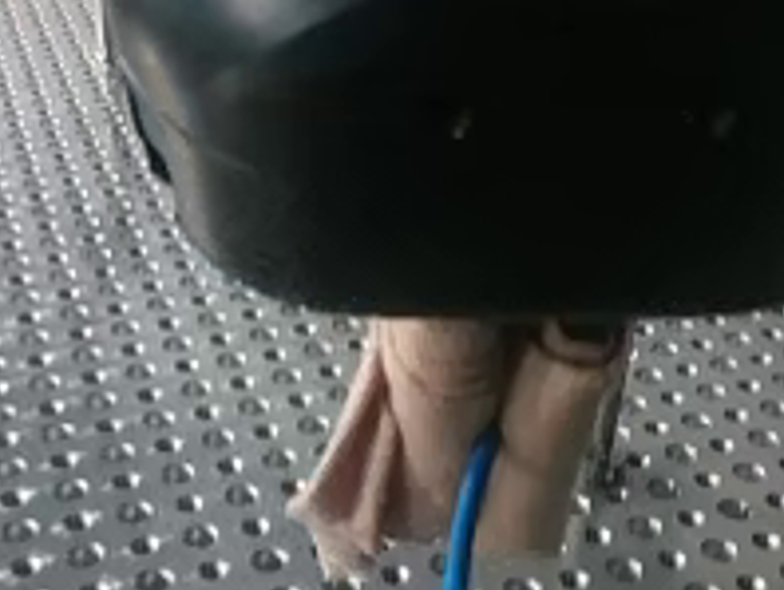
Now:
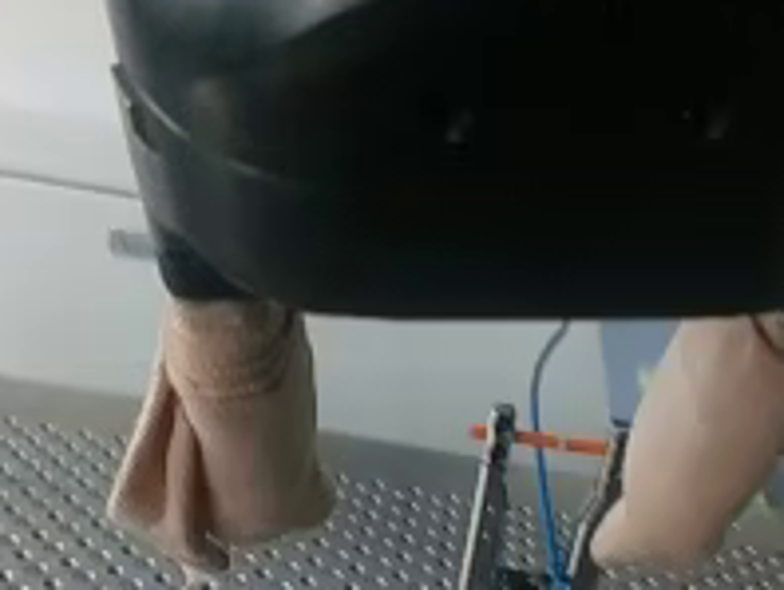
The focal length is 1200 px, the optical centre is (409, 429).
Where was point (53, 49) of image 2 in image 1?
out of view
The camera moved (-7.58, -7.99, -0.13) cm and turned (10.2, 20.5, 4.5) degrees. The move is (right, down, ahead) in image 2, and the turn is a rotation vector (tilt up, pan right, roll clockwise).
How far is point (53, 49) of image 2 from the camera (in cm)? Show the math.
Same point in image 1: out of view, so can't triangulate
Depth by eye ≈ 115.2 cm
